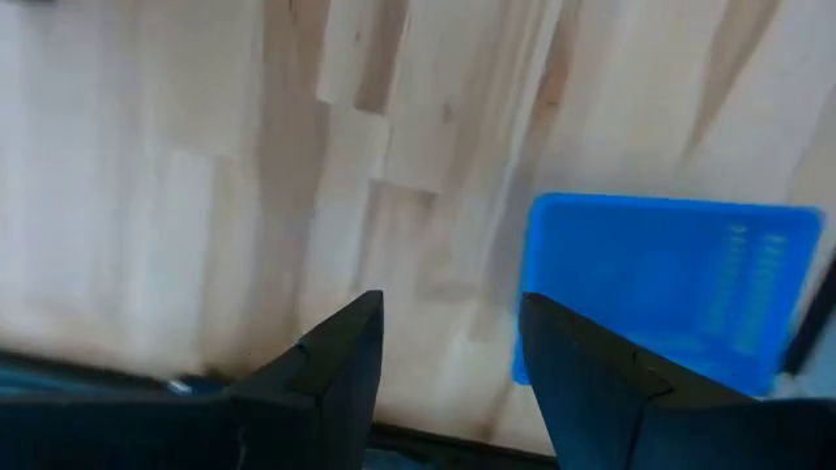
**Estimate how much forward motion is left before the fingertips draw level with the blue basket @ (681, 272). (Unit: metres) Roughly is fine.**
about 0.17 m

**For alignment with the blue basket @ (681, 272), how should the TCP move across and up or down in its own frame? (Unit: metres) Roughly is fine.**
0.17 m right, 0.07 m down

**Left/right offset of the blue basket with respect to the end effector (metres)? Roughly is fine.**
0.17 m right

